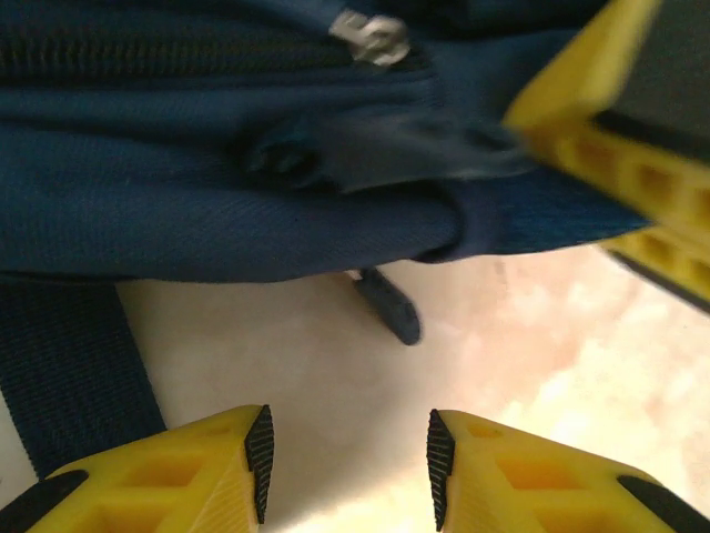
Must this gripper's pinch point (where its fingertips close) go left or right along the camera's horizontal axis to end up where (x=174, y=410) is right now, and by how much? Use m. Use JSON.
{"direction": "left", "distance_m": 0.039}

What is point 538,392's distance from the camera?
138mm

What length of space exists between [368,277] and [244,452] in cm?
5.7

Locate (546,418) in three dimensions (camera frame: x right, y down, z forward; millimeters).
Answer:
(63, 47, 138)

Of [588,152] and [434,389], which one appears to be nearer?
[588,152]

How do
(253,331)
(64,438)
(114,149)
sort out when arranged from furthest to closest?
1. (253,331)
2. (64,438)
3. (114,149)

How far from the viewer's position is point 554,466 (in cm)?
6.9

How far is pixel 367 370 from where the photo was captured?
0.377ft

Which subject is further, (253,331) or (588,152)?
(253,331)

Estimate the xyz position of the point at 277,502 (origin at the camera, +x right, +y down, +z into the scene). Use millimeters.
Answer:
(-16, 55, 102)

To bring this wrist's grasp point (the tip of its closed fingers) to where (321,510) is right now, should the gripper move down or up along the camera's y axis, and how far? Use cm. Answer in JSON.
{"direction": "down", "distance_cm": 2.4}

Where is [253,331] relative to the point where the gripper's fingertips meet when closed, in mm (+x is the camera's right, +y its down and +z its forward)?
(-23, -20, 11)

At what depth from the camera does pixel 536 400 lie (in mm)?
137

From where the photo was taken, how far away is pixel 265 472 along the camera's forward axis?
0.089 meters

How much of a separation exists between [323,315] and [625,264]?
0.241 ft

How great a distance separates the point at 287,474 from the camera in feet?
0.341

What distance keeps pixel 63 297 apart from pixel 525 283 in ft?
0.414

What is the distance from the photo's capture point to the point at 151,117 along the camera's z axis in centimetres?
6.3

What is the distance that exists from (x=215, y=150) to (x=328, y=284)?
5.3 centimetres

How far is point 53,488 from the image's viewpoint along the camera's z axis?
0.059m

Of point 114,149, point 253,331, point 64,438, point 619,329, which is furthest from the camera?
point 619,329

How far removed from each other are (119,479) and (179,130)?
0.169 feet

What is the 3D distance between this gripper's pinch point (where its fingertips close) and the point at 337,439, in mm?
18

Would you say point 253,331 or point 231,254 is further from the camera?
point 253,331

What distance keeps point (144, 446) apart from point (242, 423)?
1.7 cm

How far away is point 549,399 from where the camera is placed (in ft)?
0.457

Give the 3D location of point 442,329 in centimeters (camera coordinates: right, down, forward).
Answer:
(2.7, 1.7, 12.6)
